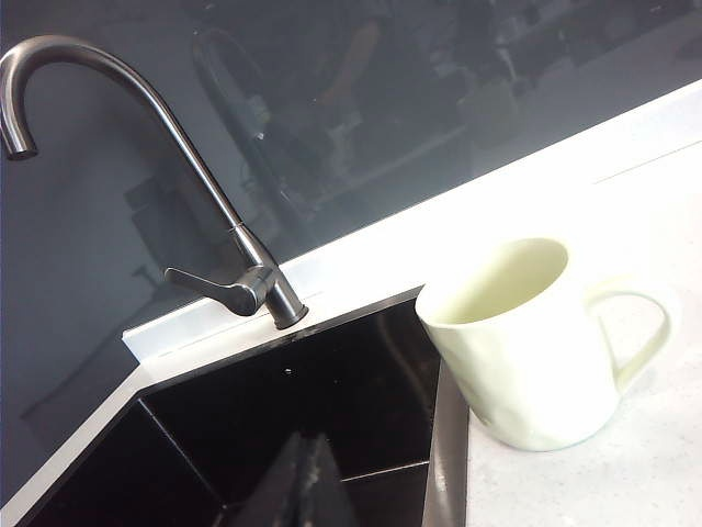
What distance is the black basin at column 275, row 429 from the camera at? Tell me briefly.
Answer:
The camera is 623 millimeters from the black basin at column 275, row 429.
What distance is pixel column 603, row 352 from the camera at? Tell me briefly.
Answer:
The camera is 260 millimeters from pixel column 603, row 352.
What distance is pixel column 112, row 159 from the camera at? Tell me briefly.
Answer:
The camera is 698 millimeters from pixel column 112, row 159.
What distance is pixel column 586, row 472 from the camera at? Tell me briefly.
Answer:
The camera is 249 millimeters from pixel column 586, row 472.
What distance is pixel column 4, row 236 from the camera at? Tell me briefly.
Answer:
The camera is 798 millimeters from pixel column 4, row 236.
